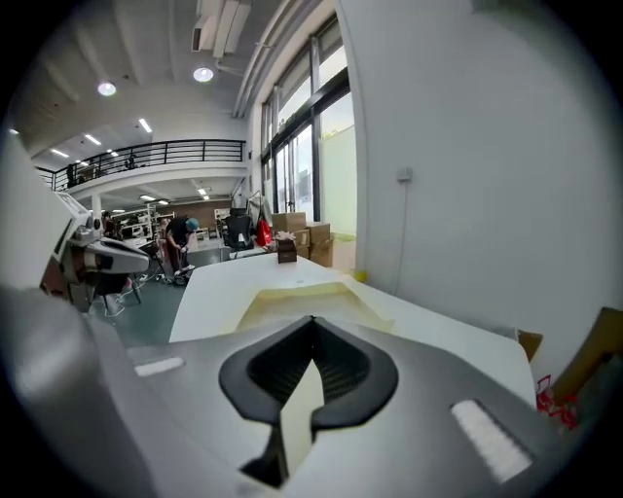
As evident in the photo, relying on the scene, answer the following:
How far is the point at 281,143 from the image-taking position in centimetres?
267.8

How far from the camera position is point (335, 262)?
1.830 m

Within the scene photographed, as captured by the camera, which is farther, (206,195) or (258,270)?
(206,195)

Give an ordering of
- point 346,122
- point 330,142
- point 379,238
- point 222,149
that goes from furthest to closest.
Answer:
point 222,149 → point 330,142 → point 346,122 → point 379,238

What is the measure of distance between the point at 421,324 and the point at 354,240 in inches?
54.47

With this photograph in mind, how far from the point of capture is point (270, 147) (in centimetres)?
313.7

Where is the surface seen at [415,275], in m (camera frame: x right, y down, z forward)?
(0.651, 0.193, 0.816)

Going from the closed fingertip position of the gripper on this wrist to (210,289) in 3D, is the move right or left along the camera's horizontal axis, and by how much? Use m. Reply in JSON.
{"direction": "left", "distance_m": 0.385}

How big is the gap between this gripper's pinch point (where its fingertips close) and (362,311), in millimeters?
273

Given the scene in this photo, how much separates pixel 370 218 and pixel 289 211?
198.7 centimetres

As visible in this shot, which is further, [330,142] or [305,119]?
[305,119]

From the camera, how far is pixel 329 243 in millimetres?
1612

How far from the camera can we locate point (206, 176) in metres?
4.066

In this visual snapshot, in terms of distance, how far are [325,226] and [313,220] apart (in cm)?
62.7

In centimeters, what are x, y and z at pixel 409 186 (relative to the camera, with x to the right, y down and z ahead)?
(58.9, -36.4, 76.9)

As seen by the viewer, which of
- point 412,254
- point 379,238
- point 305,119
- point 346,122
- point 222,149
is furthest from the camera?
point 222,149

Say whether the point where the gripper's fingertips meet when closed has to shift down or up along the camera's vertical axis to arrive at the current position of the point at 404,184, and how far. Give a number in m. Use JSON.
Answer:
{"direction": "up", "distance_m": 0.437}

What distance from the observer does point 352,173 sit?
4.902 feet

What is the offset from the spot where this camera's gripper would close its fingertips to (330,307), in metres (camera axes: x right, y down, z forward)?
(0.053, 0.113, 0.264)

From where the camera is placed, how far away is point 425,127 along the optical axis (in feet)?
1.920

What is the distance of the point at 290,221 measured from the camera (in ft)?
4.315

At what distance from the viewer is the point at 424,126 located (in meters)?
0.587

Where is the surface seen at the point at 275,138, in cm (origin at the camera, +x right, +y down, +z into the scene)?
(-81.6, -235.6, 275.6)

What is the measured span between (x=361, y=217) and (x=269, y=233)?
2.601 metres

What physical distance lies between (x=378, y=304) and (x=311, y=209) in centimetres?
208.6

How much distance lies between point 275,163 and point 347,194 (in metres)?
2.378

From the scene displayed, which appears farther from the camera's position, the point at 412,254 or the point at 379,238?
the point at 379,238
